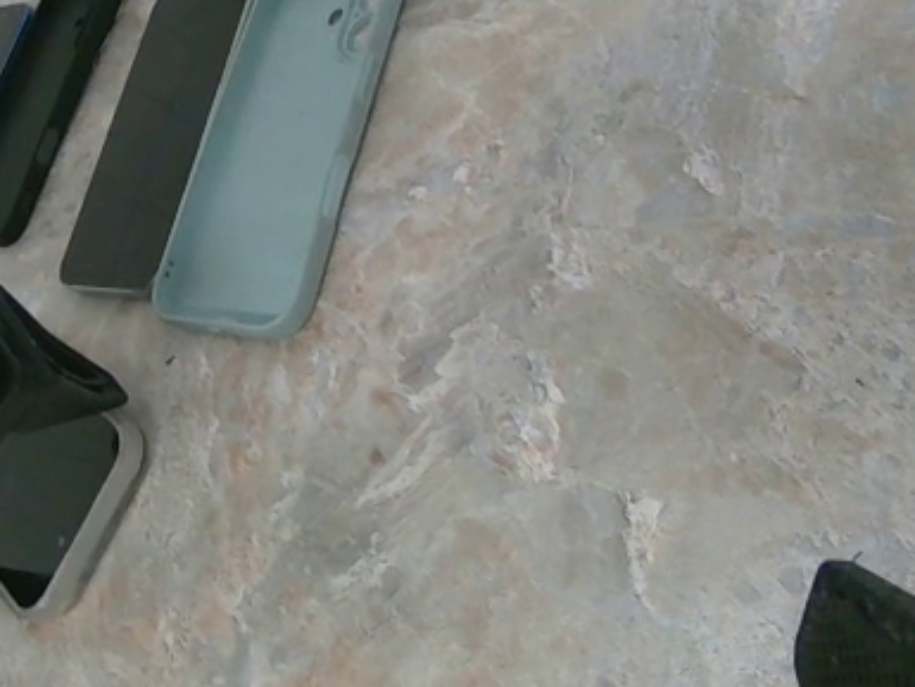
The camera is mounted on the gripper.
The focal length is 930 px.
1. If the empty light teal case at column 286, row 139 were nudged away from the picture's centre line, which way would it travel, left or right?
left
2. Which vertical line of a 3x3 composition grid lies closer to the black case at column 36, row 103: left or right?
left
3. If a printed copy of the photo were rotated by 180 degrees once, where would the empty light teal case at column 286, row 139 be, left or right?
right
